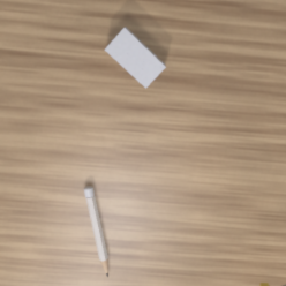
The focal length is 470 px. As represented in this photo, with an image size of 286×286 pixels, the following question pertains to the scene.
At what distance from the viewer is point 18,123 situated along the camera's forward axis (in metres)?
0.384

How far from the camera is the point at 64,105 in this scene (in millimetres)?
379

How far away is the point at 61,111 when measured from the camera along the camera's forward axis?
1.247 feet

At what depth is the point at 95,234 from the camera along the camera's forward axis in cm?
40.3

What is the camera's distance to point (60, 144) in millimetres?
388

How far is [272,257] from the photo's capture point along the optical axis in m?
0.415

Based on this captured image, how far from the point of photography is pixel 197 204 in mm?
401
